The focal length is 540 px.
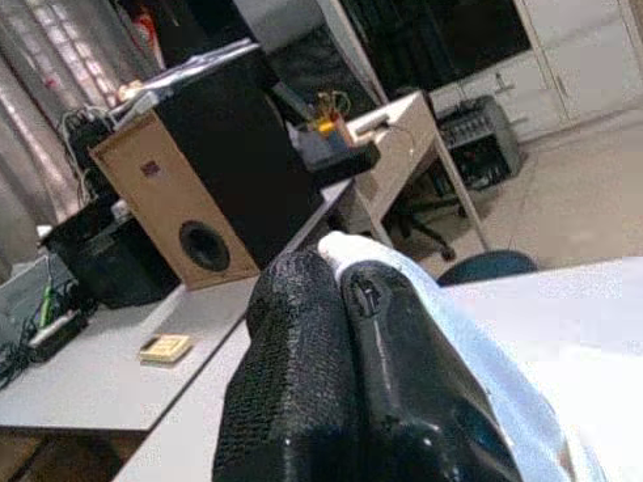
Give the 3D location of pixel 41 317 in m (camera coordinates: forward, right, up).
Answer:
(1.187, -0.666, -0.183)

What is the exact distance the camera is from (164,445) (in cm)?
60.5

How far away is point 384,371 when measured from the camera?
6.2 centimetres

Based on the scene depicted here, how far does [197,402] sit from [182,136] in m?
0.430

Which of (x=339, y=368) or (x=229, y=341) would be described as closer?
(x=339, y=368)

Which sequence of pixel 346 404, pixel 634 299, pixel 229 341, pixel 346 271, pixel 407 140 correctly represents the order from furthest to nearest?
1. pixel 407 140
2. pixel 229 341
3. pixel 634 299
4. pixel 346 271
5. pixel 346 404

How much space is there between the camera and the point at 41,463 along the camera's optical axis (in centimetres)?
104.1

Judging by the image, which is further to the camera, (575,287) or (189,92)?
(189,92)

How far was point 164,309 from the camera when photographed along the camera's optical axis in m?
0.992

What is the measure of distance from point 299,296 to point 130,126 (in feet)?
2.841

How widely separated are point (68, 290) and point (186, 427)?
75.2 cm

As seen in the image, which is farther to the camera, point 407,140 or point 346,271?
point 407,140

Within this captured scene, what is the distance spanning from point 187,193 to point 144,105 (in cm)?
17.5

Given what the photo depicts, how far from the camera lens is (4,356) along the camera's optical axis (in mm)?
1144

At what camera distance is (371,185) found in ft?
3.788

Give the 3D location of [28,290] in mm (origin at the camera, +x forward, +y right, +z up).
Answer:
(1201, -706, -119)

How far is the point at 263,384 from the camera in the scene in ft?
0.201

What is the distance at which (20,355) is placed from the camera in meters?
1.108

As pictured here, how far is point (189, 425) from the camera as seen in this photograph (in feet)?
2.024

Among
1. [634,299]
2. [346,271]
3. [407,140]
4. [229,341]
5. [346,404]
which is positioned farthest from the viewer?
[407,140]

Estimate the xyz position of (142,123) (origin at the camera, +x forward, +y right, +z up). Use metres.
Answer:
(0.842, -0.299, 0.193)

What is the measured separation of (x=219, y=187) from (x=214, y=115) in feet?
0.433

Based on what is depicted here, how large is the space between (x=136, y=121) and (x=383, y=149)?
1.874 feet
